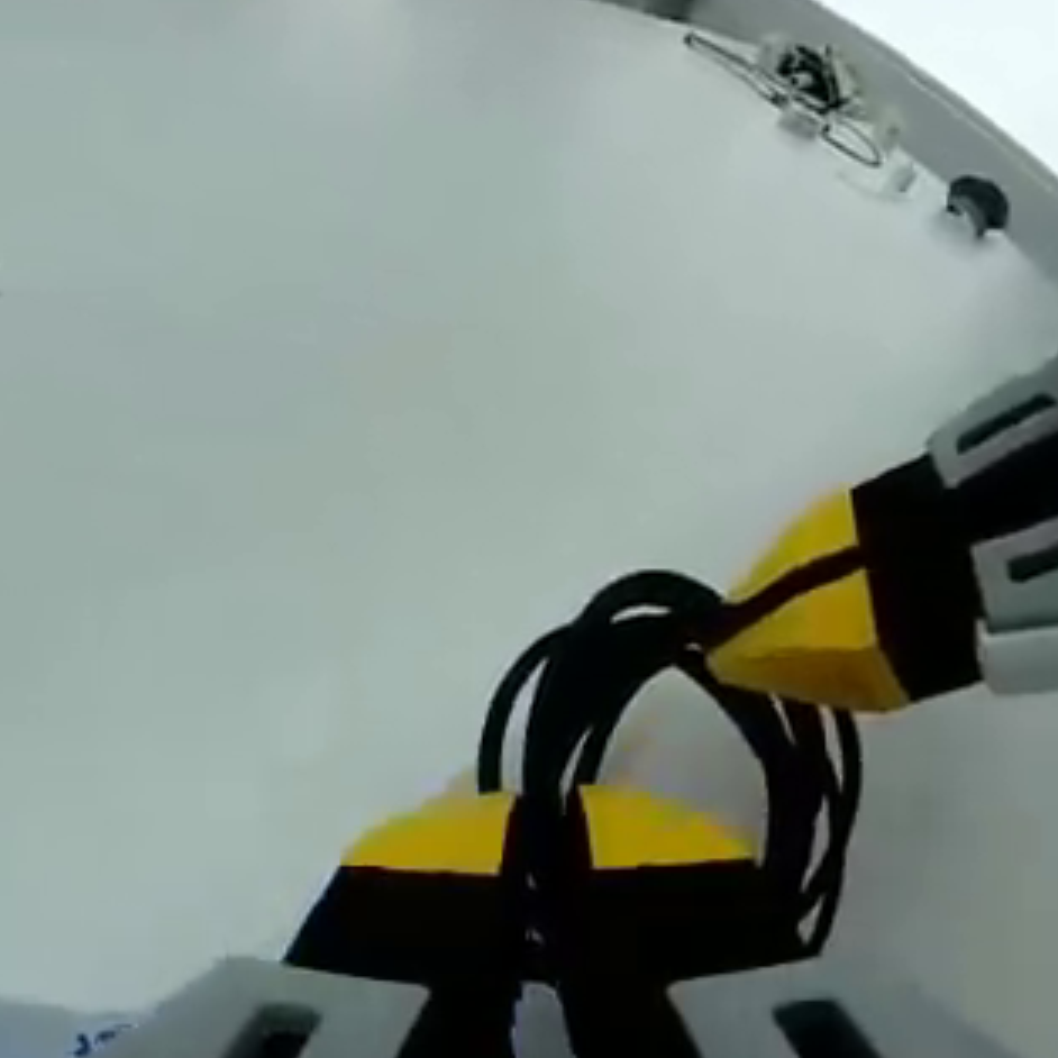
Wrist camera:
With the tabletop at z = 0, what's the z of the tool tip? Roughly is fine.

The tips are 63 millimetres up.

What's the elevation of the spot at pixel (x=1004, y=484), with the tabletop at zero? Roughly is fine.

It's 125 millimetres up.

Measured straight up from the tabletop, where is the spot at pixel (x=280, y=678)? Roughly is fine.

Its height is 0 millimetres.

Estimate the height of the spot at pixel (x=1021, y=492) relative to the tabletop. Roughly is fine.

Its height is 127 millimetres.

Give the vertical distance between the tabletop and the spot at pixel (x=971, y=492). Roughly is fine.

It's 118 millimetres up.

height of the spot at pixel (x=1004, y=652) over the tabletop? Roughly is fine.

It's 118 millimetres up.

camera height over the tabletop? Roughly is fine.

It's 182 millimetres up.

